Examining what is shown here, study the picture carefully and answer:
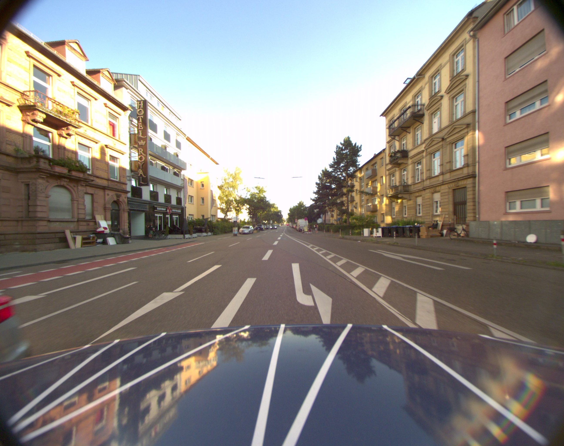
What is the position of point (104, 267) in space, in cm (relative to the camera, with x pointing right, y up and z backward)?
(-782, -187, -870)

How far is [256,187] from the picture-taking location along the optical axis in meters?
41.0

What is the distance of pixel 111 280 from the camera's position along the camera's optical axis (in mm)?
6446

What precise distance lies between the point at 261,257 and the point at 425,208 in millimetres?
19109

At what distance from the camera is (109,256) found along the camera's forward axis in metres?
12.0

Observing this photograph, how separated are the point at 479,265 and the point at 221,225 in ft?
104

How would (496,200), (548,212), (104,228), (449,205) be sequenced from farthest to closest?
(449,205) > (104,228) > (496,200) > (548,212)

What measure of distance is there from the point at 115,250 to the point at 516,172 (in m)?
26.5

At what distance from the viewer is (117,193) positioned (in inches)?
719

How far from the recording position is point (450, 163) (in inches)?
660

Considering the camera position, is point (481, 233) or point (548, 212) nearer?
point (548, 212)

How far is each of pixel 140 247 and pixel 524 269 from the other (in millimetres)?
21404

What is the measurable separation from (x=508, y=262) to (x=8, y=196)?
2486 cm

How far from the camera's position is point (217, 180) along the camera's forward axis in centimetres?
3900

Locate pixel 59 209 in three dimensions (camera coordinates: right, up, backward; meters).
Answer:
(-14.69, 1.05, -13.01)

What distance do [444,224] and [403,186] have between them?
264 inches

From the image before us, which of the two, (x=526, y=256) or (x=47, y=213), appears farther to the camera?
(x=47, y=213)

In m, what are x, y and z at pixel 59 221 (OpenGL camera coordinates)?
(-14.36, 0.25, -12.72)

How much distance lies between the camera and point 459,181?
51.9 ft

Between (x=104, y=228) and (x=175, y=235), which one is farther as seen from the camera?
(x=175, y=235)

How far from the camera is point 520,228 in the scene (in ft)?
36.7

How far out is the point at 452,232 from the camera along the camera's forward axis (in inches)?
584

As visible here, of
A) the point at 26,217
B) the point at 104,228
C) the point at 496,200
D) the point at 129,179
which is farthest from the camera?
the point at 129,179
